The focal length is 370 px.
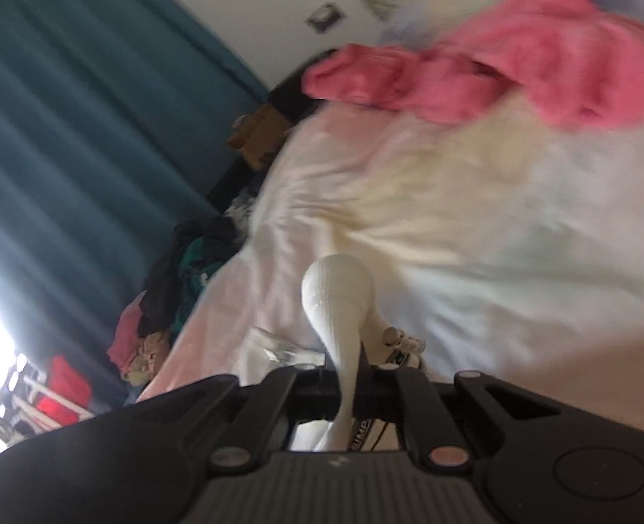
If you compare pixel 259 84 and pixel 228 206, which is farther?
pixel 259 84

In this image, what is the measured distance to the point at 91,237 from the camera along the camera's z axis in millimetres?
1435

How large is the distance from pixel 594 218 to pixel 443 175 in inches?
9.18

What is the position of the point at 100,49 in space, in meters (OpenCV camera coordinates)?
(-1.062, -0.992, 1.323)

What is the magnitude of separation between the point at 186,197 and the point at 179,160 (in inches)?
7.09

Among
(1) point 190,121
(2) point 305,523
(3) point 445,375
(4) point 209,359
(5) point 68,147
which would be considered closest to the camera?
(2) point 305,523

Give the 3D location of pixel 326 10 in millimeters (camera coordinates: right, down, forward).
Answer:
(4, -1055, 1314)

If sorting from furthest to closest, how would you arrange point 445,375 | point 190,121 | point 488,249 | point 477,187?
point 190,121, point 477,187, point 488,249, point 445,375

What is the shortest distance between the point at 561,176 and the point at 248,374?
1.472 feet

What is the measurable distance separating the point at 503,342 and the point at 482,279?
2.98 inches

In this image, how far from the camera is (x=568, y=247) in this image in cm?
28.8

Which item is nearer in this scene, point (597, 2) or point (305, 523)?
point (305, 523)

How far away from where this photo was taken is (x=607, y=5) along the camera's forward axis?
358 mm

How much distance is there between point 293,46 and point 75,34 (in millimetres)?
1098

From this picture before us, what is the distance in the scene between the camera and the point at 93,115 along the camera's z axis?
53.70 inches

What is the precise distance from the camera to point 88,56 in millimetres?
1297

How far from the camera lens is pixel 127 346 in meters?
1.273

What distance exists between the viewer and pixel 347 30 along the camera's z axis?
1.358 m

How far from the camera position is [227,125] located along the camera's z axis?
1731 millimetres

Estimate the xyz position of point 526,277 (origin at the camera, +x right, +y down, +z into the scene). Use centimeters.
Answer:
(18.5, 1.4, 30.4)

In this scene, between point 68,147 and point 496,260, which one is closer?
point 496,260

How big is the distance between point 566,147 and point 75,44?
1.926m

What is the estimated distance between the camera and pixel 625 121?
29.5 cm
